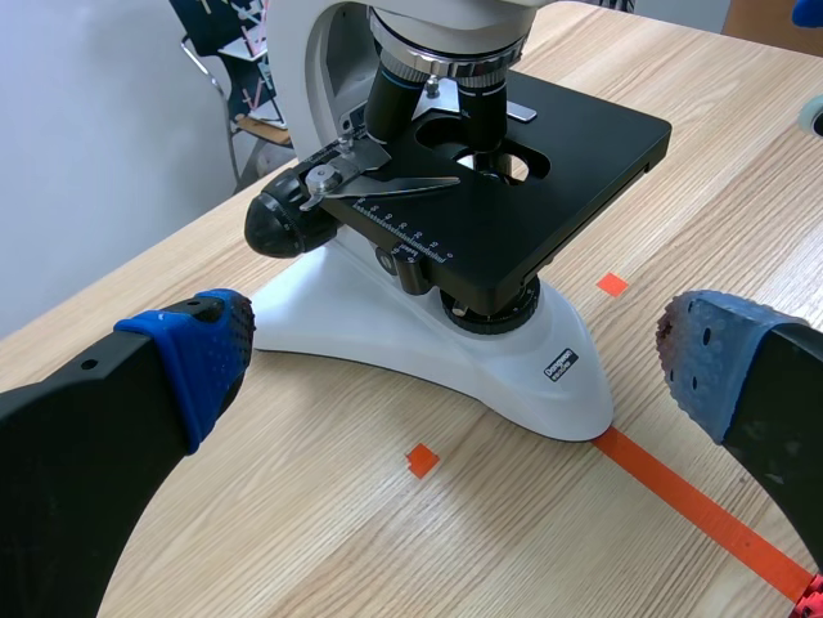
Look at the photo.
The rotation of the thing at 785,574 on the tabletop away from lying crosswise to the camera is 49°.
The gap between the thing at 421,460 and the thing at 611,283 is 195 millimetres.
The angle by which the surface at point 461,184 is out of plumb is 88°.
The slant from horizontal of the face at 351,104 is 76°.
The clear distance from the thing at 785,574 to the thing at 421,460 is 106 millimetres.
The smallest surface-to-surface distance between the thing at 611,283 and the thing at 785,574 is 121 millimetres.
